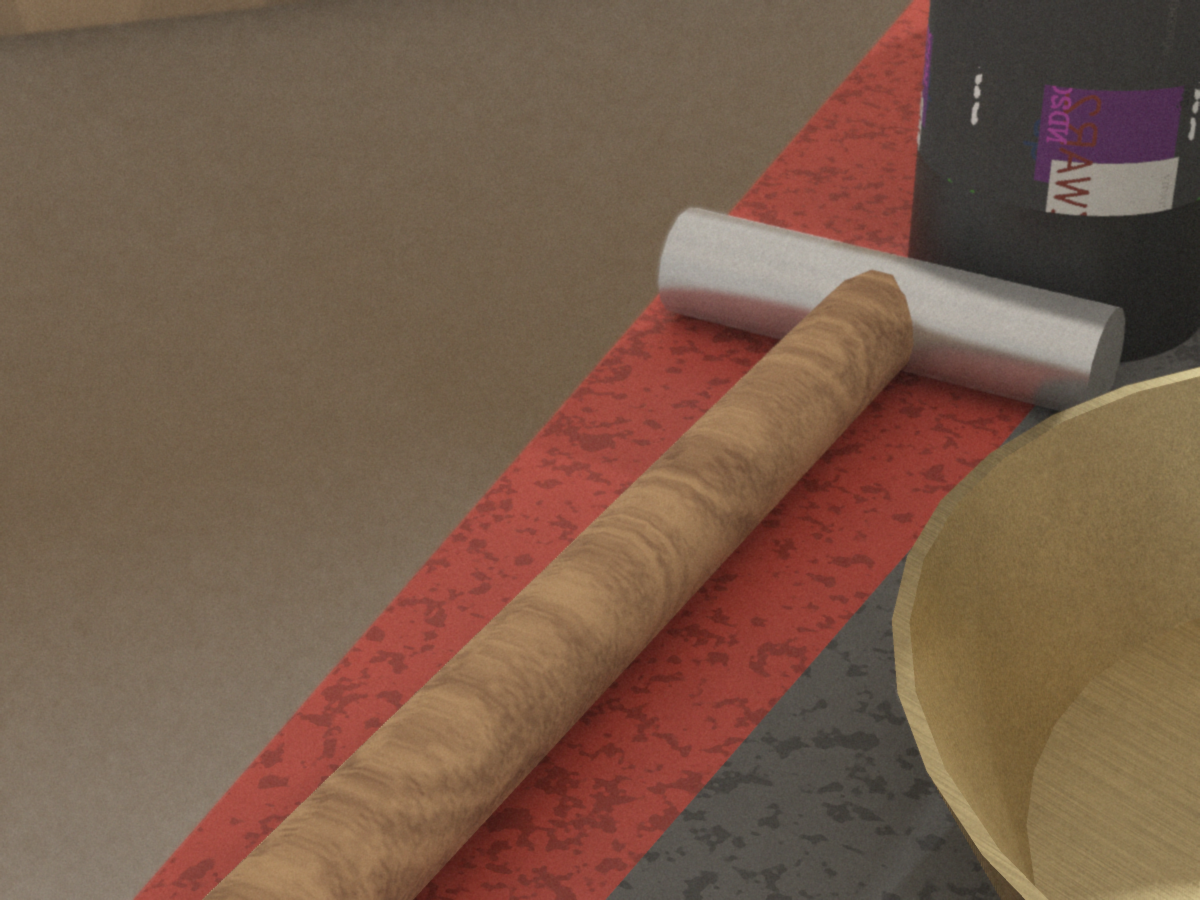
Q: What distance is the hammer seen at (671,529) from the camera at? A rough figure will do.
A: 0.48 meters
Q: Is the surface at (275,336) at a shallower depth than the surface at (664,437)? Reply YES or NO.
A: NO
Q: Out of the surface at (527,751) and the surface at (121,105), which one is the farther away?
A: the surface at (121,105)
